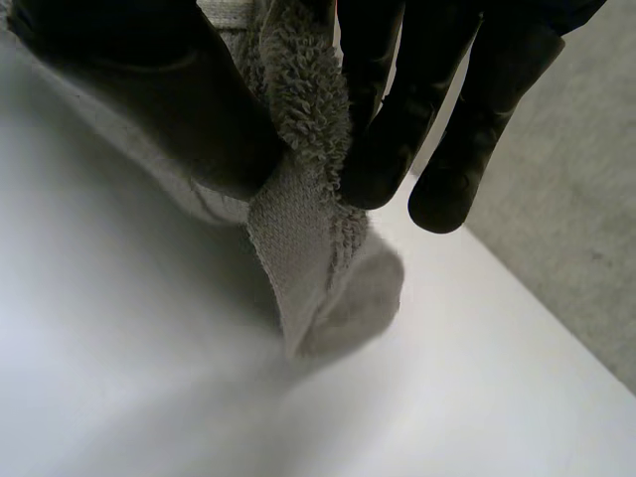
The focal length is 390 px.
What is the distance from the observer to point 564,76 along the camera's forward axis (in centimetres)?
56.1

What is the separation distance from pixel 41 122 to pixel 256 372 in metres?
0.275

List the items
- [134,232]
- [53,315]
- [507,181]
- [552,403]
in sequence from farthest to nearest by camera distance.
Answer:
[507,181] > [552,403] > [134,232] > [53,315]

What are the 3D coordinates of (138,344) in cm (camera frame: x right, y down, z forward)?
(-11.2, 6.9, 24.8)

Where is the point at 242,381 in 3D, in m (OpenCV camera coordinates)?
(-0.049, 0.100, 0.267)

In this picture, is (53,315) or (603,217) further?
(603,217)

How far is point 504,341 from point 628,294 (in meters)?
0.224

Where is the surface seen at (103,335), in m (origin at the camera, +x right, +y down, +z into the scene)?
(-0.130, 0.062, 0.240)

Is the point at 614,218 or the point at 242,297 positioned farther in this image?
the point at 614,218

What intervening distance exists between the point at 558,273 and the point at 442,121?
310 millimetres

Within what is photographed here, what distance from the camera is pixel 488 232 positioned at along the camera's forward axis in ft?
2.174

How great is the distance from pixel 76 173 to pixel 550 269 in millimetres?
644

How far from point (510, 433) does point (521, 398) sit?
0.202ft

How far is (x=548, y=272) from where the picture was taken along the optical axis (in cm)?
61.2

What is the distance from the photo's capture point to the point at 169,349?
0.838ft

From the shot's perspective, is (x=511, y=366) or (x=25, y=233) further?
(x=511, y=366)

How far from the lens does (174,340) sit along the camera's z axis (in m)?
0.260

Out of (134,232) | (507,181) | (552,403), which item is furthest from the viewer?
(507,181)

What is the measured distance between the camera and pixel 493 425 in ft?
1.228

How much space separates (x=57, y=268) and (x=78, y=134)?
0.145 metres

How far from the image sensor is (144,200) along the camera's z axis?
0.327 meters

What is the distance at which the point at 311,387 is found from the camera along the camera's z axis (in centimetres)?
29.5

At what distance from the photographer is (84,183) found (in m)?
0.310
